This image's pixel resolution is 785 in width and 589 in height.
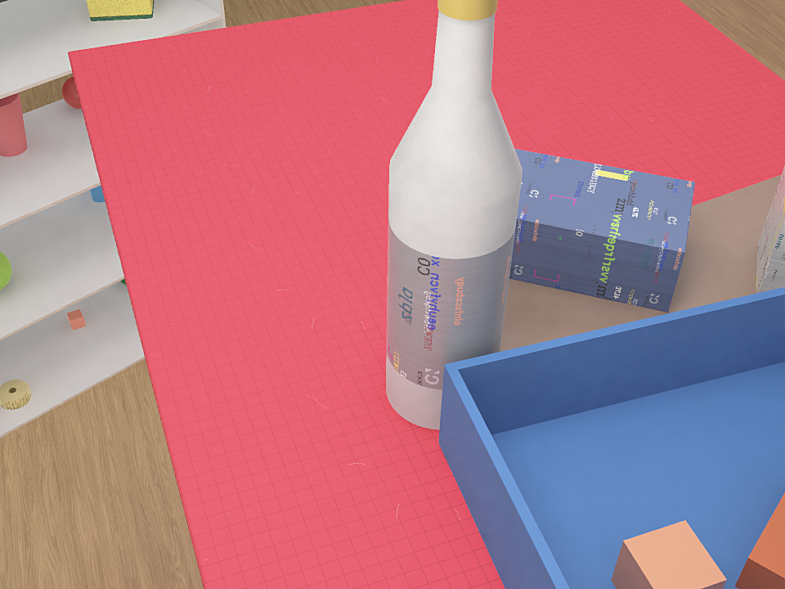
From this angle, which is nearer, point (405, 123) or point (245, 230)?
point (245, 230)

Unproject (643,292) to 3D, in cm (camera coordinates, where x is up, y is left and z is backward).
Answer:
(0.2, -19.0, -73.5)

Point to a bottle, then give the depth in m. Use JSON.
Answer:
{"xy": [450, 218], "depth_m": 0.533}

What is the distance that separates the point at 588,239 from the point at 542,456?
17.6cm

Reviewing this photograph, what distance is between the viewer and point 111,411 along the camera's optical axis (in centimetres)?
177.4

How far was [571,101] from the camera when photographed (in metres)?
0.973

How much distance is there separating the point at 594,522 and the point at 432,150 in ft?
0.825

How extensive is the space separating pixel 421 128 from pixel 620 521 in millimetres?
270

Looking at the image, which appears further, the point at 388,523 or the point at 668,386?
the point at 668,386

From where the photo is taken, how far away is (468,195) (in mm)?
526

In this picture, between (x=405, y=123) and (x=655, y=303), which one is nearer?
(x=655, y=303)

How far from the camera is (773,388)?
681 mm

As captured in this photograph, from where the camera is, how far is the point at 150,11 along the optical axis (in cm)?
156.5

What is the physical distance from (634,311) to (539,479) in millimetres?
186

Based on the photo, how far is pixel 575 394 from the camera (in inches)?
25.44

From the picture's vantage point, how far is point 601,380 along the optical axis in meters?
0.645

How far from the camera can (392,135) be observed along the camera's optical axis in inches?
36.28

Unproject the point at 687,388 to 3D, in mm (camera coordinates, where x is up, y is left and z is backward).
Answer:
(-66, -206, -680)
